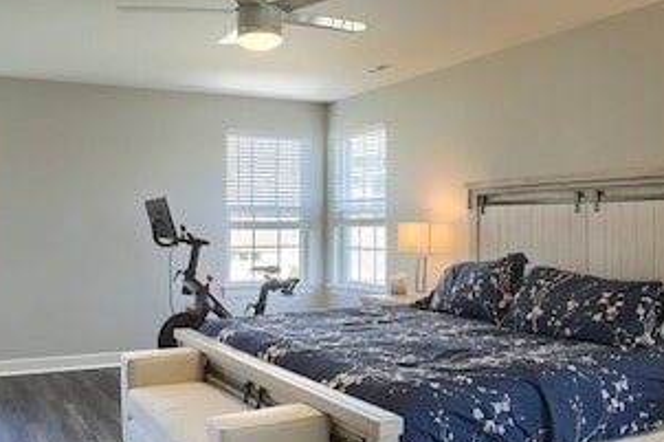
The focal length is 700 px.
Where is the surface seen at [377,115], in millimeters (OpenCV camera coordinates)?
(397, -965, 6485)

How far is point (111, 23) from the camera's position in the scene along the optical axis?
4.22 m

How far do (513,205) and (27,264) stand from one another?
3.97m

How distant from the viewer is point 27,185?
19.1ft

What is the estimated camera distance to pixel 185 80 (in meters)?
5.95

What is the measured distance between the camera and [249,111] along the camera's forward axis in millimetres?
6839

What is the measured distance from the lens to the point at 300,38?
4.68 metres

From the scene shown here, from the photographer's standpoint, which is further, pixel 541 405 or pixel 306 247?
pixel 306 247

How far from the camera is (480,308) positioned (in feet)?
14.5

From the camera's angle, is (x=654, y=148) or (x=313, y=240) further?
(x=313, y=240)

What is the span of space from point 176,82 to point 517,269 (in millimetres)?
3294

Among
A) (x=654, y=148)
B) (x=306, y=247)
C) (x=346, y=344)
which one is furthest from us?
(x=306, y=247)

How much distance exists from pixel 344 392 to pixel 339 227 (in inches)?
177

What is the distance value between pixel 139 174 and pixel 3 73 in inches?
54.9

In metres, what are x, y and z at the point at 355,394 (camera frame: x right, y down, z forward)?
(0.08, 0.65, 2.62)

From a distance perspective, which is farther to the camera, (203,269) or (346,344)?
(203,269)

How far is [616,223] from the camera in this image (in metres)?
4.27

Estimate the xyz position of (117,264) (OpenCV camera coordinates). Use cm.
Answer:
(-193, 39, 618)

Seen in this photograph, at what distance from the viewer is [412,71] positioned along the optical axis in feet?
18.9

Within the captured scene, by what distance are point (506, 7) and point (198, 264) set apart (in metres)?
3.73

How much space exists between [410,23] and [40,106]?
3335 millimetres

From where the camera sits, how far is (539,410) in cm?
272

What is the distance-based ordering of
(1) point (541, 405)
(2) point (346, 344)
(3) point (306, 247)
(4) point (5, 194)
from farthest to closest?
(3) point (306, 247)
(4) point (5, 194)
(2) point (346, 344)
(1) point (541, 405)
